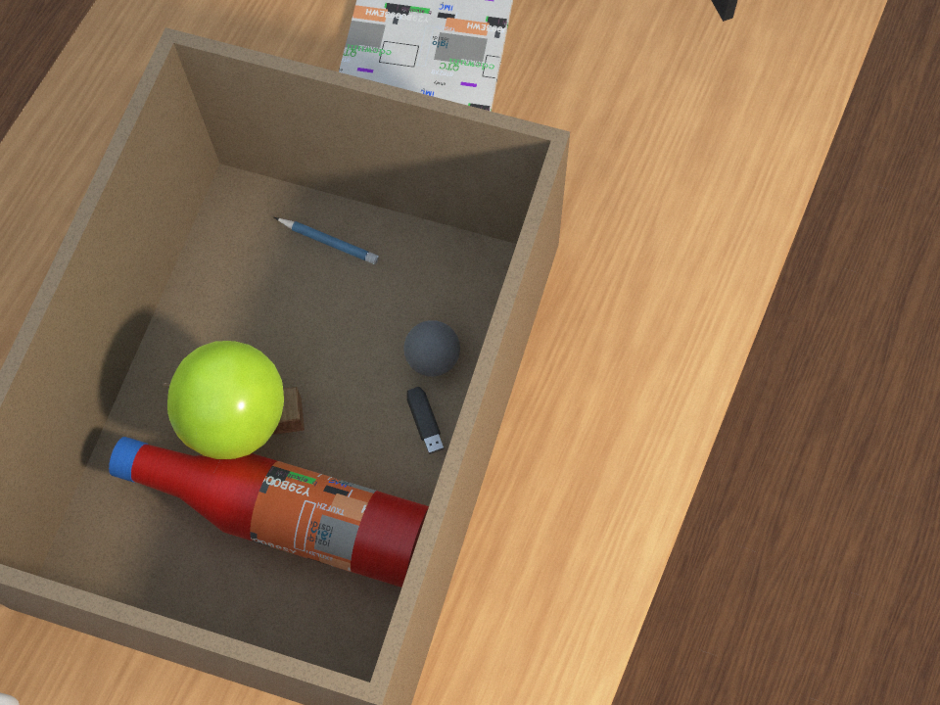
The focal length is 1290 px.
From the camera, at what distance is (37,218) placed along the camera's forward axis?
3.462 feet

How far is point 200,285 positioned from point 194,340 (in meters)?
0.047

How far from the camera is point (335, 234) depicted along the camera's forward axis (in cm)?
104.2

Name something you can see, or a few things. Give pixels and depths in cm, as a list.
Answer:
- ball (432, 348): 95.8 cm
- pen (330, 241): 103.1 cm

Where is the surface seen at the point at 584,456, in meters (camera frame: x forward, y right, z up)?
(0.970, 0.086, -0.079)

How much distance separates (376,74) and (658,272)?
0.964 feet

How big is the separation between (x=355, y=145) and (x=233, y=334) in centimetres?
17.8

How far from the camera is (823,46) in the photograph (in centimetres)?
110.6

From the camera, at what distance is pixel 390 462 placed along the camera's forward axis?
96.8 cm

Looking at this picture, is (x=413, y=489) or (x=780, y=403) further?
(x=780, y=403)

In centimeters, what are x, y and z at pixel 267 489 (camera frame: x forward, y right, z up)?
(90.0, -14.1, -9.6)

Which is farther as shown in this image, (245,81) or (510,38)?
(510,38)

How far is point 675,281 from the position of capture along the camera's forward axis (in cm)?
102.4

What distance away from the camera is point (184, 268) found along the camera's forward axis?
3.387ft

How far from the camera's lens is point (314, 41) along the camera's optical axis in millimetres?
1117

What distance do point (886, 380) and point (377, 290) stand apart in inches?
45.94

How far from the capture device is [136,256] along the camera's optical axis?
0.954 meters

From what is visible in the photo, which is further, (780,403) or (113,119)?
(780,403)
